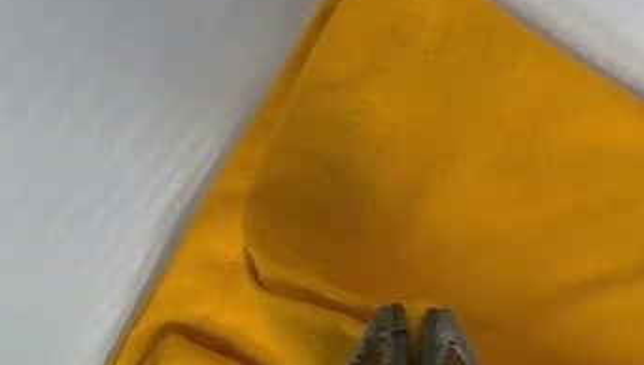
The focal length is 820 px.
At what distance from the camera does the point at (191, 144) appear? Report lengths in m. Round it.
About 0.18 m from the camera.

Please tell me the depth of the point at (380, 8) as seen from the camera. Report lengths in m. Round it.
Roughly 0.17 m.

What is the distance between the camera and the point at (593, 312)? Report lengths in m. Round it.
Somewhere near 0.20 m.

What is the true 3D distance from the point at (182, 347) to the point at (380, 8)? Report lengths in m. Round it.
I get 0.09 m.

